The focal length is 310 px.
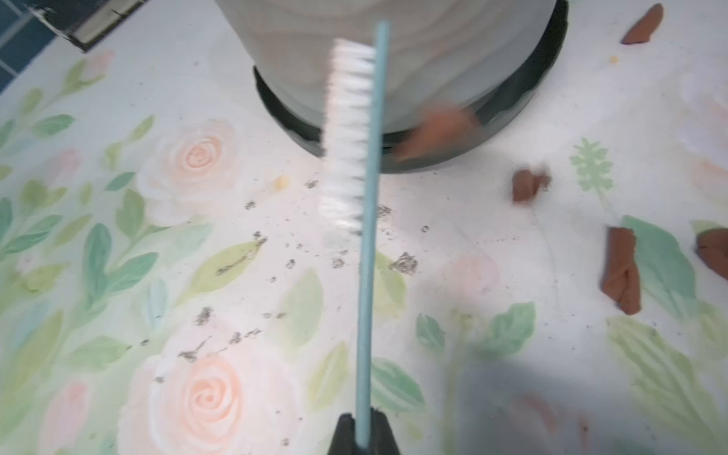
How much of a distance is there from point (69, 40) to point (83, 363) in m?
0.356

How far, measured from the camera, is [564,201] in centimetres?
18.4

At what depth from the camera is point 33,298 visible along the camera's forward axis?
0.715 ft

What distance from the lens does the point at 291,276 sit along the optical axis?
0.191 metres

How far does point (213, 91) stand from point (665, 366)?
13.92 inches

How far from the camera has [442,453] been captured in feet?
0.460

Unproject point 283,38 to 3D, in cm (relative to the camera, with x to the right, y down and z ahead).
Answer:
(-3.7, -8.0, 14.4)

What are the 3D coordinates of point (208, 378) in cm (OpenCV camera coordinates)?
(-9.2, 8.4, 17.3)

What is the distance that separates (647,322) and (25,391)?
1.215ft

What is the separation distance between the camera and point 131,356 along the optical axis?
18.6cm

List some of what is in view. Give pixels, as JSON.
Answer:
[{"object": "white-bristled brush", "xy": [350, 133]}]

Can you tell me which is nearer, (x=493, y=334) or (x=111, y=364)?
(x=493, y=334)

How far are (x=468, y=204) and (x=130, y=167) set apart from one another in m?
0.274

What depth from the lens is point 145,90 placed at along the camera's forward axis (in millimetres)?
298

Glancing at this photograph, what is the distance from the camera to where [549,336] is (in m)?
0.155

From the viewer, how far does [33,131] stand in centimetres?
30.4

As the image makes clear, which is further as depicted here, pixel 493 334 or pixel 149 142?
pixel 149 142

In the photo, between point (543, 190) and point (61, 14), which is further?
point (61, 14)
